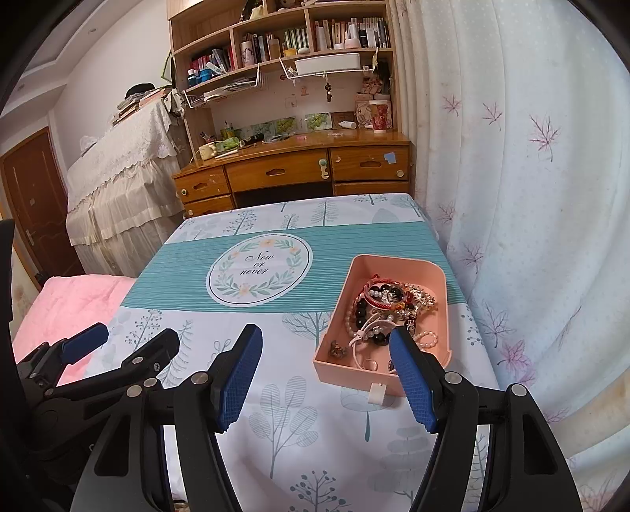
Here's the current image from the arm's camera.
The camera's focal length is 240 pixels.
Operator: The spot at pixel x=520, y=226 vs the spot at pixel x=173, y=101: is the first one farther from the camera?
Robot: nope
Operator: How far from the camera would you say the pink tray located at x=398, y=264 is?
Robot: 33.2 cm
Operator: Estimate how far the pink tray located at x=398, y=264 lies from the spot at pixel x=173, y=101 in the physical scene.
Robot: 147.0 cm
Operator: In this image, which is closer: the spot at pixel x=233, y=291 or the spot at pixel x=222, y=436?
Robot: the spot at pixel x=222, y=436
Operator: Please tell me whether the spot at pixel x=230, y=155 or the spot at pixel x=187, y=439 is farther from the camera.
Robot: the spot at pixel x=230, y=155
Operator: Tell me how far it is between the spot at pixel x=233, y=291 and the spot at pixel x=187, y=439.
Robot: 35.9 cm
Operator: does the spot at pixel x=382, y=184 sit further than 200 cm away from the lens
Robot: nope
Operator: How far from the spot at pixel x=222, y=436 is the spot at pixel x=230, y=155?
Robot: 119.8 cm
